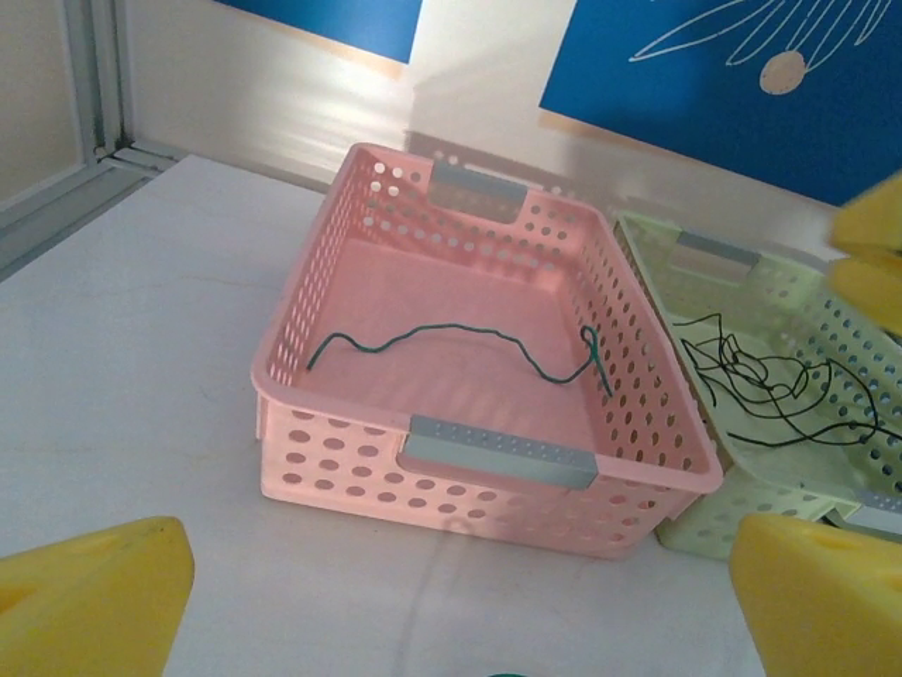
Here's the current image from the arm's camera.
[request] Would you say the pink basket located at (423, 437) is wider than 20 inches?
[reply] no
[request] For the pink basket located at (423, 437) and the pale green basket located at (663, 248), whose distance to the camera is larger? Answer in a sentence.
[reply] Depth comparison of the pink basket located at (423, 437) and the pale green basket located at (663, 248): the farther is the pale green basket.
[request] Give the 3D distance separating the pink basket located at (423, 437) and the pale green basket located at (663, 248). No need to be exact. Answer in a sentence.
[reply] A straight line from the pink basket located at (423, 437) to the pale green basket located at (663, 248) would be 14 inches long.
